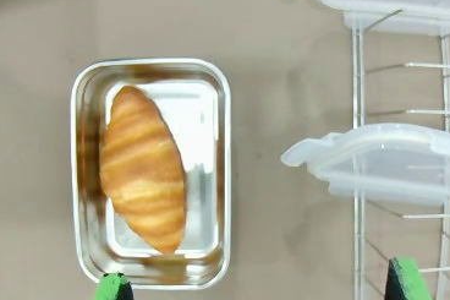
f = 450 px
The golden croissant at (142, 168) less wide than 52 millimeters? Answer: Nope.
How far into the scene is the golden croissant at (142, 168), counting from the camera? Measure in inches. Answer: 13.7
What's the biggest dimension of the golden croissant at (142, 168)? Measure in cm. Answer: 12.5
